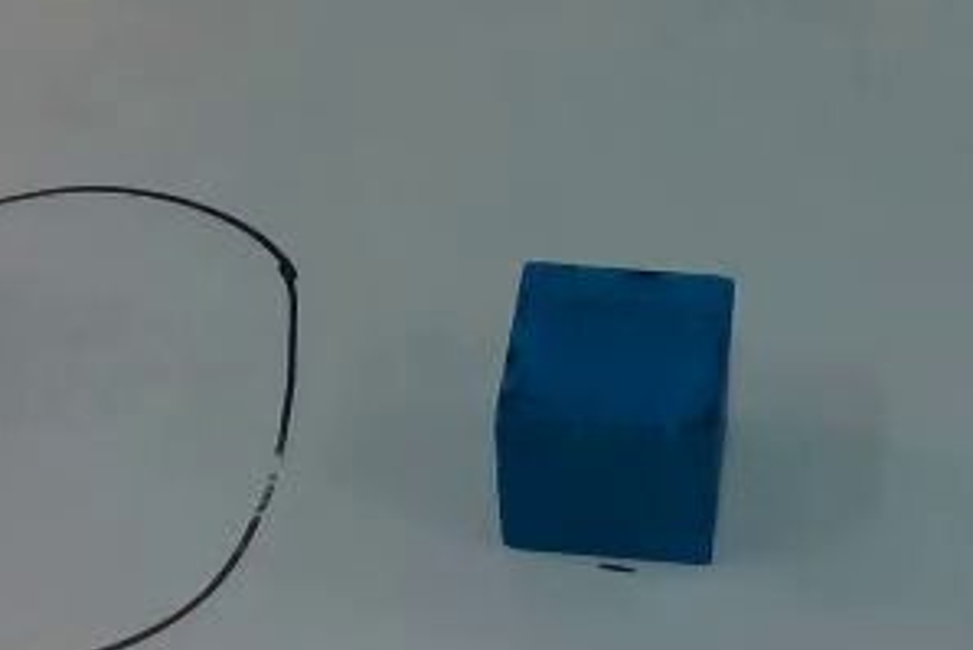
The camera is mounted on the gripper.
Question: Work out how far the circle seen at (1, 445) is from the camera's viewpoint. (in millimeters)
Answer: 494 mm

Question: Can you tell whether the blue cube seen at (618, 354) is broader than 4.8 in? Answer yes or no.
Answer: no

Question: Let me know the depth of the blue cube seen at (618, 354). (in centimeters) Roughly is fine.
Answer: 44 cm

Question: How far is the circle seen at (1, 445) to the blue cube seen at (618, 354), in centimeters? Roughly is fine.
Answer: 16 cm

